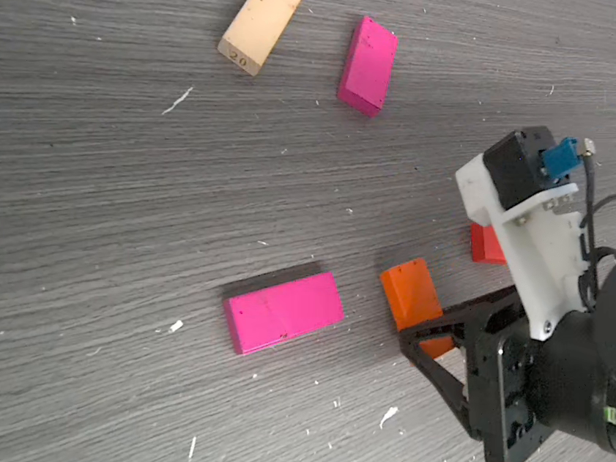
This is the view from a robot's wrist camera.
For the log: distance between pixel column 499, row 146 and pixel column 124, row 195 (centimetres)? Tell me briefly. roughly 19.0 cm
Would you say pixel column 243, row 403 or pixel column 291, row 7 is farther from the camera? Tell me briefly. Looks like pixel column 291, row 7.
From the viewpoint of this shot, is pixel column 250, row 94 under 80 cm away? Reply YES or NO. YES
Say the depth of pixel column 124, row 195. [centimetres] Tell me briefly. Estimated at 28.5 cm.
Could you estimate how far pixel column 499, row 146 is from the camera (centimetres)? Answer in a sentence. Its depth is about 21.8 cm.
i need the depth for pixel column 34, row 343
[centimetres] Tell me briefly. 25.7 cm from the camera.
